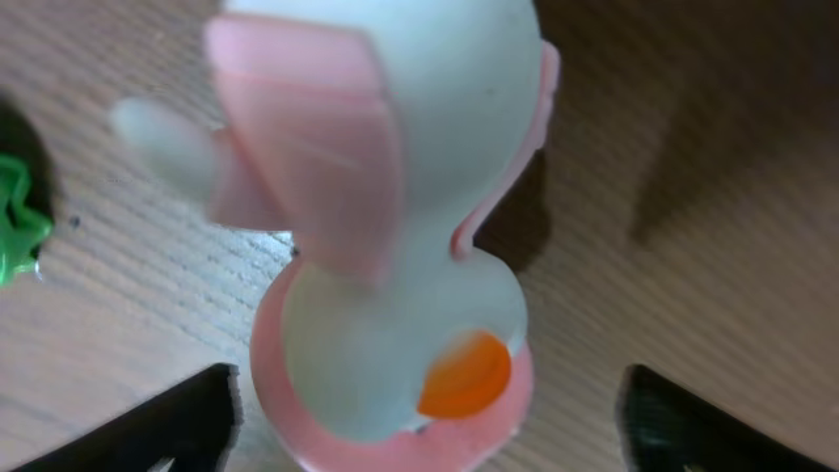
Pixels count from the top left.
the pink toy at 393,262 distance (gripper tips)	3.9 cm.
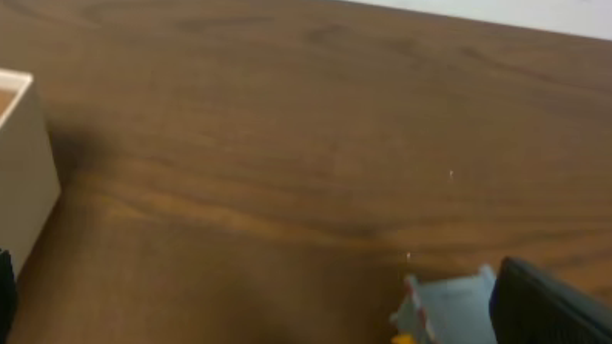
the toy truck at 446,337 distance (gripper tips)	17.4 cm.
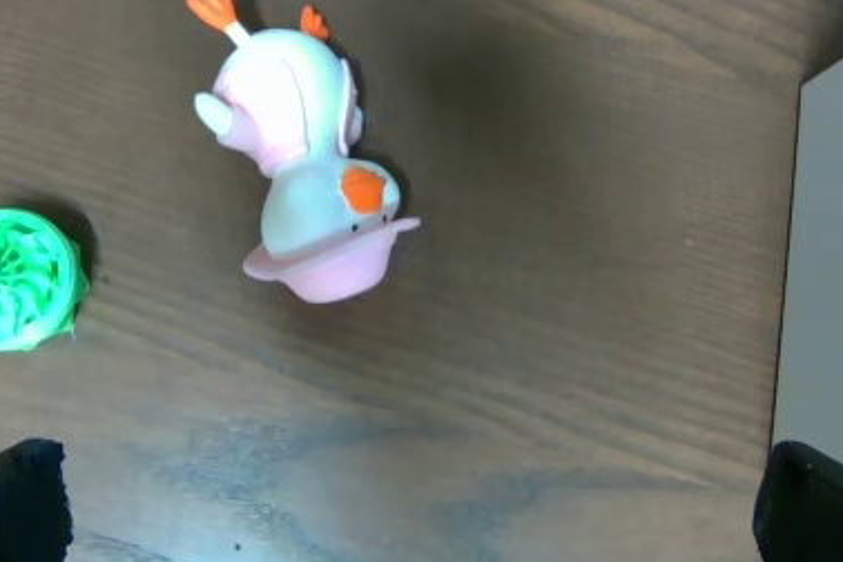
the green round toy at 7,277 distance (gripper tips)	21.5 cm.
